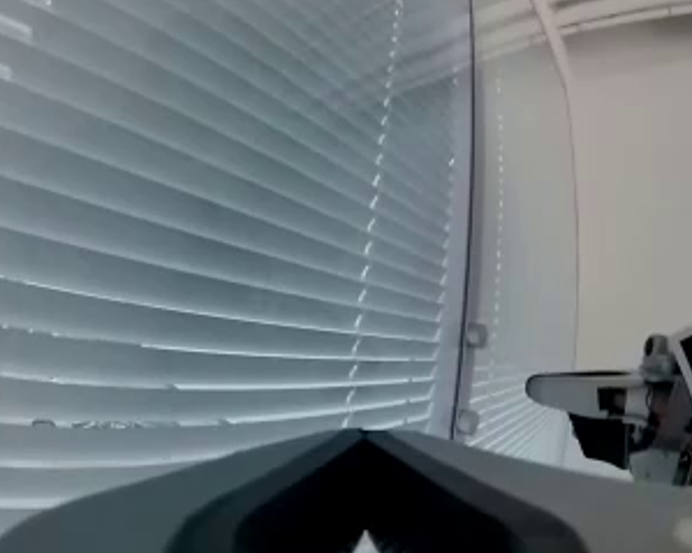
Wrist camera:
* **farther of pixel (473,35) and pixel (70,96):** Pixel (473,35).
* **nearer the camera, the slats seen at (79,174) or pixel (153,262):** The slats seen at (79,174).
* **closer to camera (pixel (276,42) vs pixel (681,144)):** Pixel (276,42).
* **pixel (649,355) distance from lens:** 0.242 meters.
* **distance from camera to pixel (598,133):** 1.346 meters.
